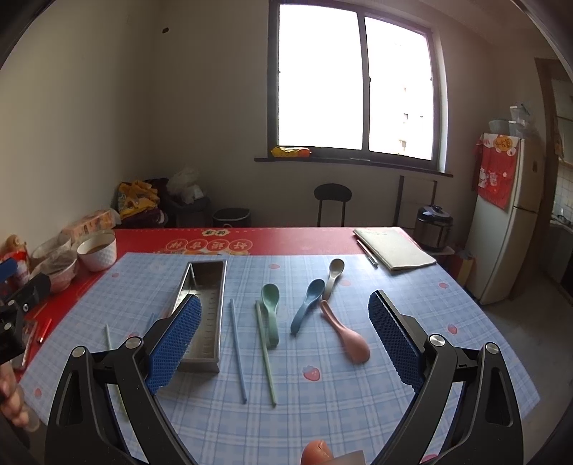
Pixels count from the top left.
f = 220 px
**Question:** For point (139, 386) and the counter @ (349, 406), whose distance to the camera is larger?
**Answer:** The counter @ (349, 406), by depth.

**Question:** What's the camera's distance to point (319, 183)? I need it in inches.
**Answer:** Estimated at 56.6 in.

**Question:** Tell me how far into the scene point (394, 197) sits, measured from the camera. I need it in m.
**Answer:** The camera is 1.476 m from point (394, 197).

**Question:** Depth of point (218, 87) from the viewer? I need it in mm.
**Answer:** It's roughly 1188 mm from the lens.

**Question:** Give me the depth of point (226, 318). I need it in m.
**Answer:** That's 0.389 m.

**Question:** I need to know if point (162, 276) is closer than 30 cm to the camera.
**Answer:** Nope.

